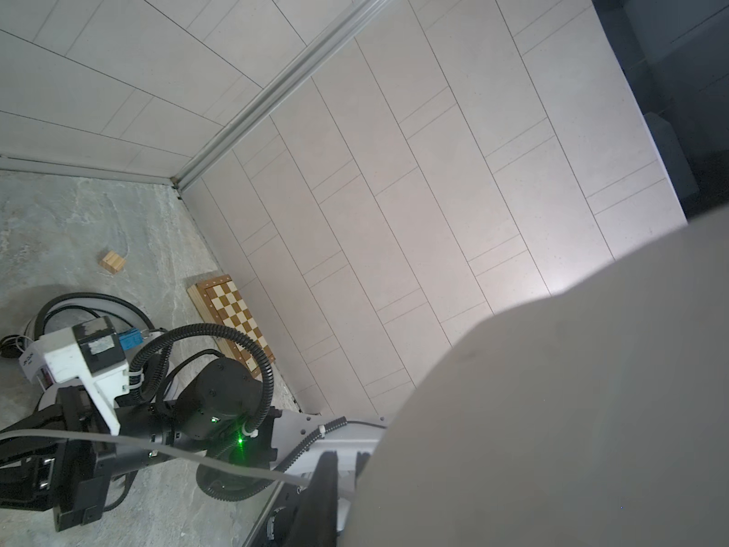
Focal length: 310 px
pixel (x=569, y=274) camera distance: 70.8 centimetres.
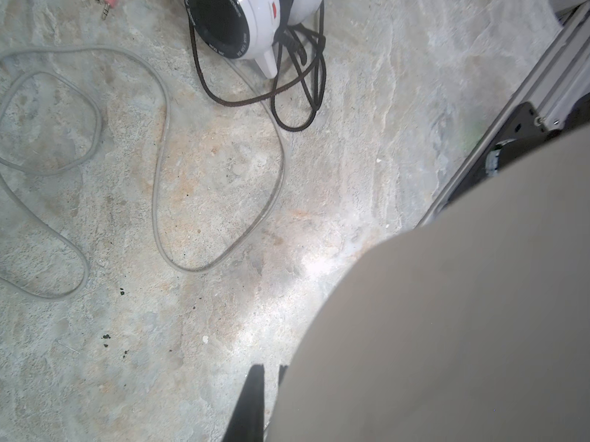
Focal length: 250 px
pixel (x=128, y=377) camera distance: 24.2 centimetres.
